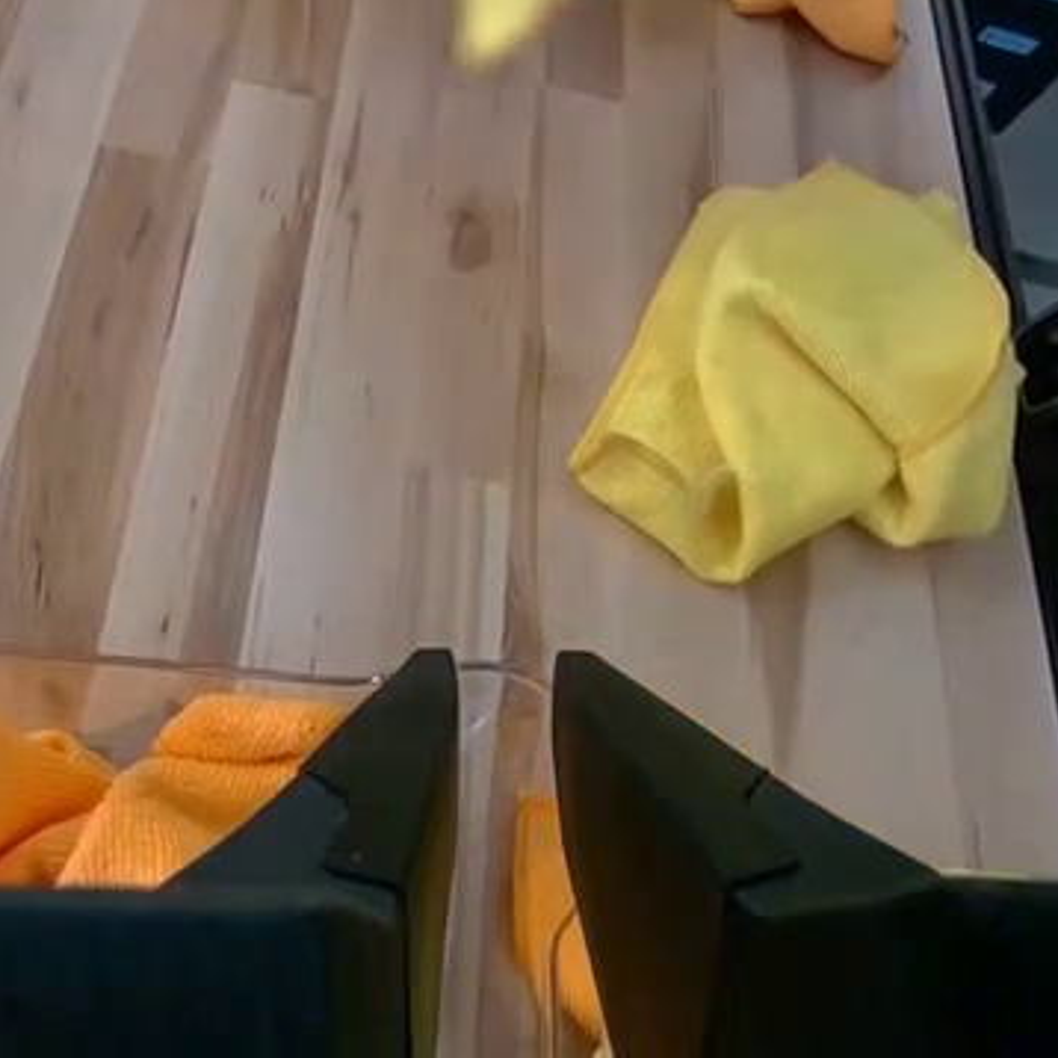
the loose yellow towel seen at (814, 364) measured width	6.1 inches.
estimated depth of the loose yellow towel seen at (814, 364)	14.3 inches.
